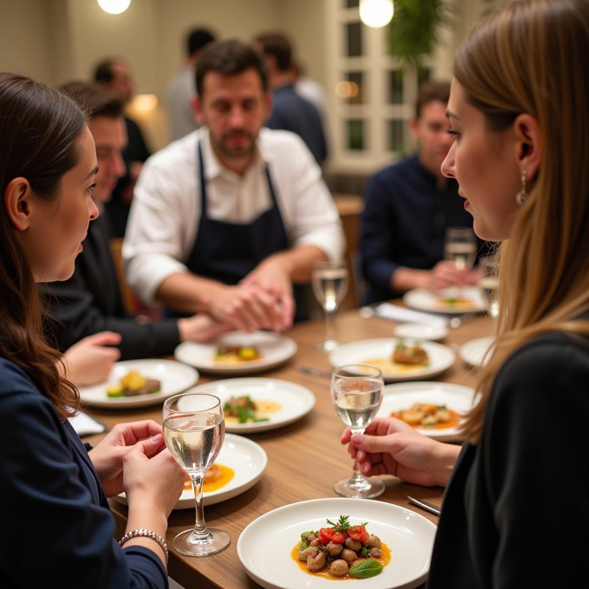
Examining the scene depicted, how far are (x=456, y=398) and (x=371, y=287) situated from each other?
1.78 metres

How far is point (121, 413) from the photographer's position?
5.90 ft

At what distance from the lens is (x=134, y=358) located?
225cm

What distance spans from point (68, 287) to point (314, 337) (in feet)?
2.62

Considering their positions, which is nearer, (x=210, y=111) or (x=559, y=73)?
(x=559, y=73)

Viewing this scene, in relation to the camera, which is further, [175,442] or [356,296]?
[356,296]

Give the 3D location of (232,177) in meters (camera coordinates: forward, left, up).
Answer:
(3.01, 0.26, 0.48)

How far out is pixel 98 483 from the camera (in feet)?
3.86

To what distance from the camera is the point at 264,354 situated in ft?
7.18

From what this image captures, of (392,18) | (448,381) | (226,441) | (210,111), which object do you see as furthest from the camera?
(392,18)

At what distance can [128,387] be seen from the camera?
6.09 feet

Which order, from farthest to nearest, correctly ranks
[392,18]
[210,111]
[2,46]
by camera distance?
1. [2,46]
2. [392,18]
3. [210,111]

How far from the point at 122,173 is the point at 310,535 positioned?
71.1 inches

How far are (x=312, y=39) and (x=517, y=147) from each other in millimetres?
7577

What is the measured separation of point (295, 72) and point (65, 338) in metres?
4.20

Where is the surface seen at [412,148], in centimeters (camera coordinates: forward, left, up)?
(636, -103, 128)

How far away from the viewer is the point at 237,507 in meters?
1.32

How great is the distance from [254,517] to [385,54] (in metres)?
6.44

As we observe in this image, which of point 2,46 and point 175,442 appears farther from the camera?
point 2,46

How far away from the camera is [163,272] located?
2691mm

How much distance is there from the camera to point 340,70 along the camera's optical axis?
7.76 metres

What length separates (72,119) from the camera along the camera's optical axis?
3.64 feet

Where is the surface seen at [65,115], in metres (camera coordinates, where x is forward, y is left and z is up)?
(1.09, 0.34, 0.27)
